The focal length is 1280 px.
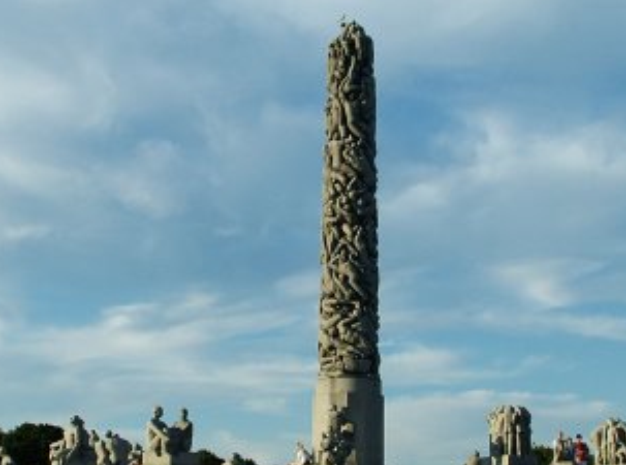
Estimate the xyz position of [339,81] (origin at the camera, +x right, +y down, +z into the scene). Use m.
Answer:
(0.86, -4.72, 40.78)

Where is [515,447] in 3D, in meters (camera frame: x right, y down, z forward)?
(5.97, 6.33, 37.33)

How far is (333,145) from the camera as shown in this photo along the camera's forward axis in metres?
40.3

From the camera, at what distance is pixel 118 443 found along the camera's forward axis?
32917 mm

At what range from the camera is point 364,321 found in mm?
38969

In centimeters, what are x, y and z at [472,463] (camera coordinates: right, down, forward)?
(486, 706, 3869)

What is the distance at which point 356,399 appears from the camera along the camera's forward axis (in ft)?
126

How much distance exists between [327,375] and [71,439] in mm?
7983

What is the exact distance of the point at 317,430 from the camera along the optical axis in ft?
127

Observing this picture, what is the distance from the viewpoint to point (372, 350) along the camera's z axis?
39057mm

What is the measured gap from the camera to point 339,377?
1525 inches

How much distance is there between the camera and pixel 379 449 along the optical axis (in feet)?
128

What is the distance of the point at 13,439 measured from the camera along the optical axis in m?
74.3
